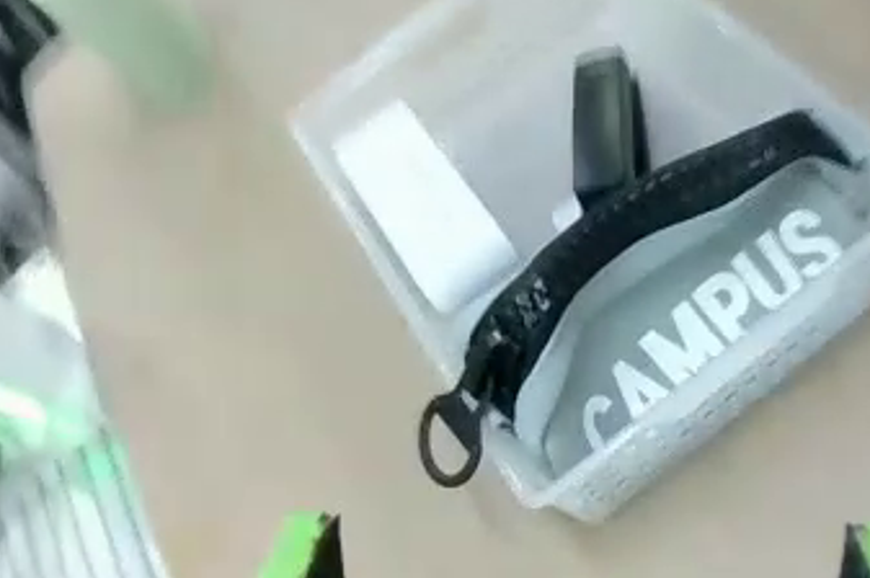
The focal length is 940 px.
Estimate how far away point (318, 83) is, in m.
0.70
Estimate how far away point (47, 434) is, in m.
0.79
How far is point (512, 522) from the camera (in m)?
0.45
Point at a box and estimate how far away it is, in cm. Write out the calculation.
Position in the image: (427, 199)
Opposite edges: (385, 235), (462, 178)
Size in pixels = √((462 − 385)² + (235 − 178)²) = 96 px
Physical size ≈ 4.7 cm
Distance from the camera = focal length × physical size / size in pixels = 940 × 4.7 / 96 = 46.0 cm
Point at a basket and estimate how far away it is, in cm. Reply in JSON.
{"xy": [840, 290], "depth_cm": 37.8}
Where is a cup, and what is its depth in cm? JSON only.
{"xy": [127, 6], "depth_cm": 65.4}
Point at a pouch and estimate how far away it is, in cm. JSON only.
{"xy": [726, 313], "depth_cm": 40.5}
